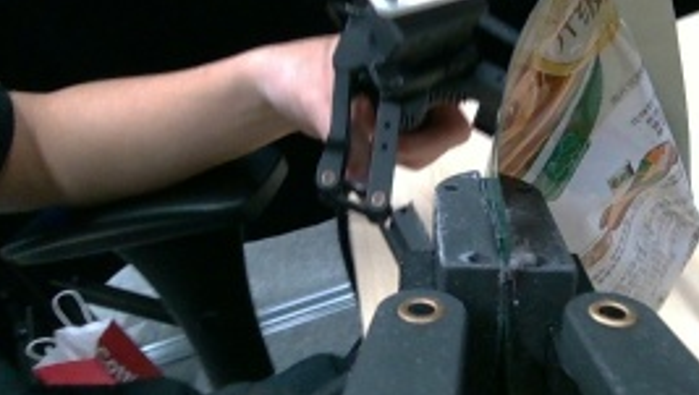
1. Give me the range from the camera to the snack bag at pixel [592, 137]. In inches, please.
Approximately 5.1 in
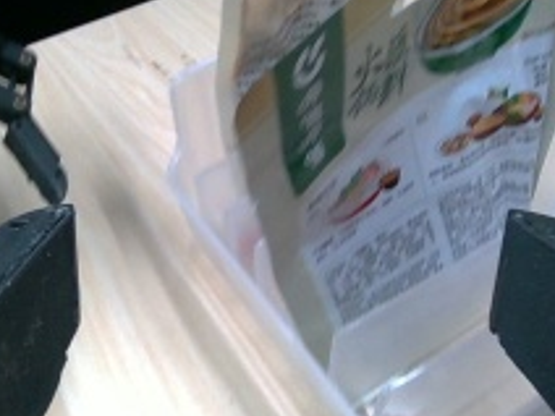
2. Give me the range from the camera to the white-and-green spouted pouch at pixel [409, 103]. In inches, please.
Approximately 6.9 in
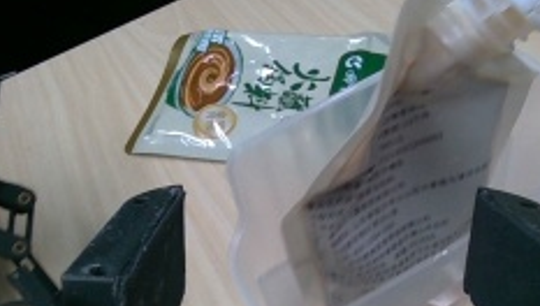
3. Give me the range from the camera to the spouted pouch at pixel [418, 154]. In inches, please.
Approximately 6.2 in
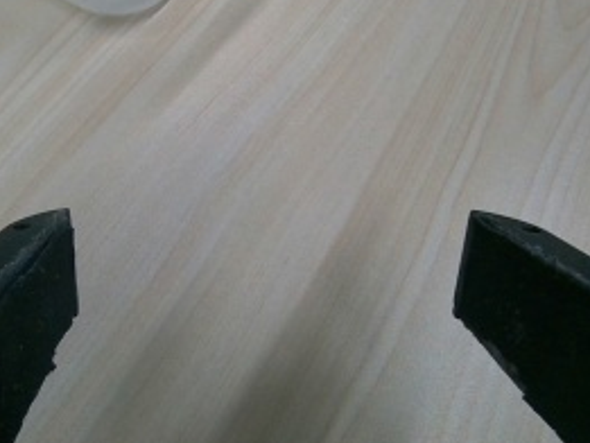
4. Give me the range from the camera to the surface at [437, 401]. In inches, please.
Approximately 5.4 in
